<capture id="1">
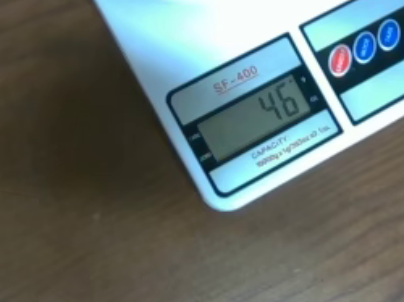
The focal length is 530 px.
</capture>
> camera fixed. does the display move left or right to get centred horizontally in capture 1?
Left
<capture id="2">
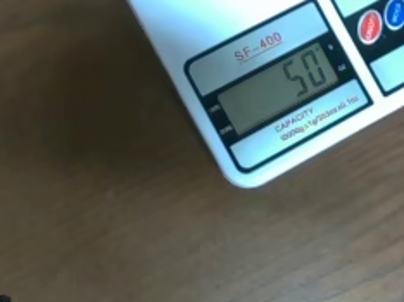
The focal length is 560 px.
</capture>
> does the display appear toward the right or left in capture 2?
Right
